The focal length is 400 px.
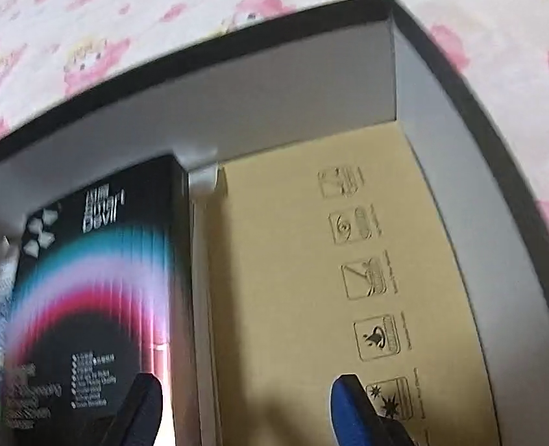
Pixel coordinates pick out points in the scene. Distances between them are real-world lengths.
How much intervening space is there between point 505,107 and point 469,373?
145 millimetres

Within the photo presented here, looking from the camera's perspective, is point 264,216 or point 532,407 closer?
point 532,407

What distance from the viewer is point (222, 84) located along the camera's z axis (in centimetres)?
18.6

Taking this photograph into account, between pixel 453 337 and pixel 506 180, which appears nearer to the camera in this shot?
pixel 506 180

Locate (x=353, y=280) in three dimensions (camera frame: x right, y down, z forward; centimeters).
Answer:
(3.6, 2.5, 17.8)

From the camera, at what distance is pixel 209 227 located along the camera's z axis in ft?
0.682

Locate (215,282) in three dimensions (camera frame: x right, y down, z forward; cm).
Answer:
(-2.9, 2.9, 19.2)

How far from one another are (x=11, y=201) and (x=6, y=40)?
0.461 meters

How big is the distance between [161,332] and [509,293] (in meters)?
0.127

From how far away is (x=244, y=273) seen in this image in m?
0.191

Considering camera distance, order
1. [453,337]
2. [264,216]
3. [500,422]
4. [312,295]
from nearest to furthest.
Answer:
[500,422] → [453,337] → [312,295] → [264,216]

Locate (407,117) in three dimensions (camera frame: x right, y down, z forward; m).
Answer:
(0.070, -0.056, 0.197)

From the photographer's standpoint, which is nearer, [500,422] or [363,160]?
[500,422]

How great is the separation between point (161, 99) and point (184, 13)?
0.747ft

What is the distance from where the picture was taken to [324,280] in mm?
181

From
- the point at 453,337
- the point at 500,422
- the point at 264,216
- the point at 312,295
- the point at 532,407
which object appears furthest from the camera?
the point at 264,216

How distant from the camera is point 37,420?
0.134 meters

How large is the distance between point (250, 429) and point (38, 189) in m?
0.187

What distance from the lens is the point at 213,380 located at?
0.161 metres

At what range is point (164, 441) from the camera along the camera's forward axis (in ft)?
0.406

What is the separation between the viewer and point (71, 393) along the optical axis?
5.37 inches

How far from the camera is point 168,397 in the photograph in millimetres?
130

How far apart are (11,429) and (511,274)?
213 millimetres
